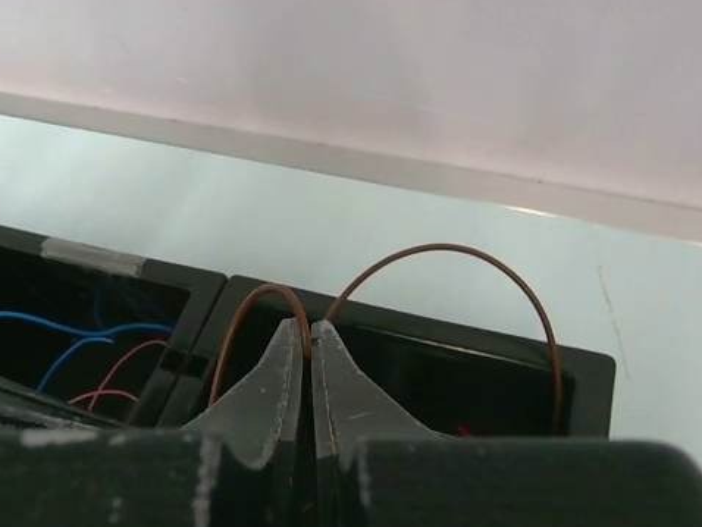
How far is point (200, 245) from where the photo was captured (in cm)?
30.9

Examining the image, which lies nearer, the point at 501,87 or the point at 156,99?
the point at 501,87

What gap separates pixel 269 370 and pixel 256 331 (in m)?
0.087

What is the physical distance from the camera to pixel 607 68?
0.250 m

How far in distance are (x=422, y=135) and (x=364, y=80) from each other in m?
0.045

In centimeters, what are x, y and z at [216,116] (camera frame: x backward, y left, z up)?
(-37.5, 8.9, 9.7)

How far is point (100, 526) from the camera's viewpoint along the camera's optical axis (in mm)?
30

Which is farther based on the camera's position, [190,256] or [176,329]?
[190,256]

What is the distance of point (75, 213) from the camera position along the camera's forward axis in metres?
0.337

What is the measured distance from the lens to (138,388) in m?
0.253

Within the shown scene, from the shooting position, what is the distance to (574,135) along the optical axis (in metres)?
0.286

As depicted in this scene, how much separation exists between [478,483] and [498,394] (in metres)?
0.155

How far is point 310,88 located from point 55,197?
0.174 m

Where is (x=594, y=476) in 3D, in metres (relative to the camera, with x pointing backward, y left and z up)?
(-0.033, -0.014, -0.012)

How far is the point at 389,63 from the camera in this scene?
290 millimetres

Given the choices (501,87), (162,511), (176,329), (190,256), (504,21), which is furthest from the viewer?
(190,256)

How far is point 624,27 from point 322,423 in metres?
0.221

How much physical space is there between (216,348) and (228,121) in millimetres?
232

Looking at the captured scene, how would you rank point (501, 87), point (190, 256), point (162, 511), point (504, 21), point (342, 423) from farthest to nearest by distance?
point (190, 256)
point (501, 87)
point (504, 21)
point (342, 423)
point (162, 511)

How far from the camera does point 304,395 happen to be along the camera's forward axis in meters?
0.095

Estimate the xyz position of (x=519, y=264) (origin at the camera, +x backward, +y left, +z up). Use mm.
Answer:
(-274, -78, -1)

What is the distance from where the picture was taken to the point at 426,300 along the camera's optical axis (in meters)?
0.270

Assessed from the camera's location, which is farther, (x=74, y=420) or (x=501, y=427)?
(x=501, y=427)
